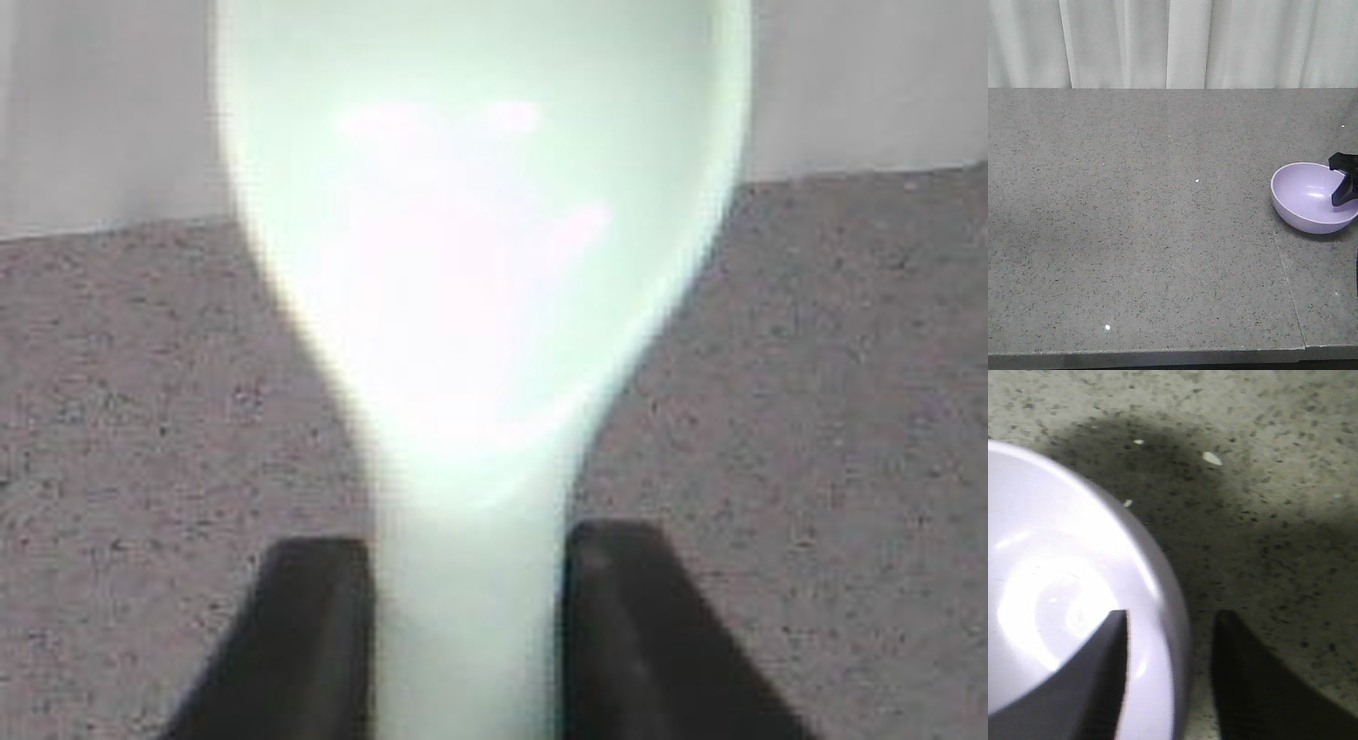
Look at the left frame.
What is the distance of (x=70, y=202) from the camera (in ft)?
2.430

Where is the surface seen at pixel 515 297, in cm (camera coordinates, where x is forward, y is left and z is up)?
(12.9, -0.2, 0.5)

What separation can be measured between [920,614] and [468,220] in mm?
591

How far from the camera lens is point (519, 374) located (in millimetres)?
122

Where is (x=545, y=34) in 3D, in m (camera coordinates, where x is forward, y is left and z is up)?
(0.139, -0.004, 0.026)

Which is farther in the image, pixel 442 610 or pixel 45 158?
pixel 45 158

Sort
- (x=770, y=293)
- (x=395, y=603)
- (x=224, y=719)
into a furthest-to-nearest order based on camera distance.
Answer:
(x=770, y=293) → (x=395, y=603) → (x=224, y=719)

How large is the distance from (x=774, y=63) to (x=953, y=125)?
0.407 ft

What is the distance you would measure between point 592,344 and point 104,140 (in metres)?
0.630

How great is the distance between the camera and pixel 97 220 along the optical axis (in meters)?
0.753

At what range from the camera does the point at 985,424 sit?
2.551 feet

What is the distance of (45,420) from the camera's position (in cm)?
67.8

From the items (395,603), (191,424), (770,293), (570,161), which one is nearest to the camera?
(395,603)

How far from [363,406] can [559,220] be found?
0.023m

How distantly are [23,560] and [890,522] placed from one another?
332 mm

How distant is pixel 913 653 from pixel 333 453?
226 mm

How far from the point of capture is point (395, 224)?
0.134 metres

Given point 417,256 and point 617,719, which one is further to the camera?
point 417,256

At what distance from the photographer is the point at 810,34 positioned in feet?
2.726

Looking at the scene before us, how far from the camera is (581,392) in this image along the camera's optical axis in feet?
0.395

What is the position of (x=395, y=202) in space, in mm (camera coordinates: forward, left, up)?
(135, 7, 13)

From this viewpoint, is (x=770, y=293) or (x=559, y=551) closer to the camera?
(x=559, y=551)

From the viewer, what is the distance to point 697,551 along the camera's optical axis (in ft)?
2.279
